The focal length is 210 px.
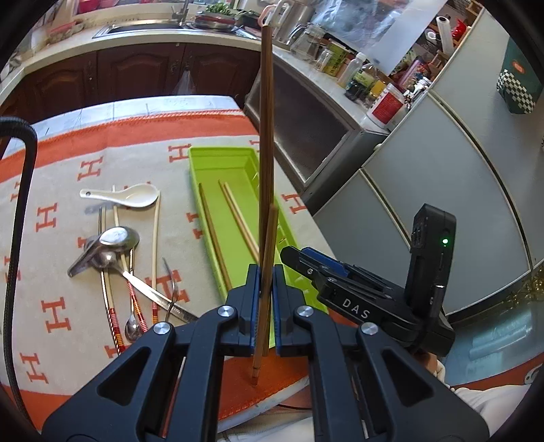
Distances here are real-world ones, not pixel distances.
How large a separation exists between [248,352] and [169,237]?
23.4 centimetres

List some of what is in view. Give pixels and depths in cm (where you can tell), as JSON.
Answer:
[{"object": "white ceramic spoon", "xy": [131, 196], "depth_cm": 26.1}, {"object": "fridge", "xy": [442, 190], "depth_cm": 39.5}, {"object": "black cable", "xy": [17, 210]}, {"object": "fork", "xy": [173, 286], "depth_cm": 23.0}, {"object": "steel ladle spoon", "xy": [109, 242], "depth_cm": 20.2}, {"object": "cabinet", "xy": [306, 129], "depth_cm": 72.1}]

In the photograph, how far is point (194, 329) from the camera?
6.7 centimetres

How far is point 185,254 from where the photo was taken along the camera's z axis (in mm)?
260

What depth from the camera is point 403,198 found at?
502 mm

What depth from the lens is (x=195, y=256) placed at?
0.264 meters

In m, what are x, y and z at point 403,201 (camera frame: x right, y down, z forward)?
(0.388, -0.034, 0.503)

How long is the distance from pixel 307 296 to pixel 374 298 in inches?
5.97

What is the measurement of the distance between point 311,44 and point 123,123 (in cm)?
88.7

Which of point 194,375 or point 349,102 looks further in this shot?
point 349,102

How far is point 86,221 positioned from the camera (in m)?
0.217

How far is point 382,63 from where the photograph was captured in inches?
23.24

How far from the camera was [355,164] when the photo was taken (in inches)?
26.60

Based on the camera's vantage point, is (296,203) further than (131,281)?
Yes

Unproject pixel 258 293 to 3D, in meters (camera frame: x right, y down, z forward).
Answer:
(-0.004, 0.038, 0.095)

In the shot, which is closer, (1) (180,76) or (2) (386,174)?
(2) (386,174)

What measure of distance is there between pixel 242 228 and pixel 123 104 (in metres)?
0.425

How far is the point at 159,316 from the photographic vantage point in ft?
0.668
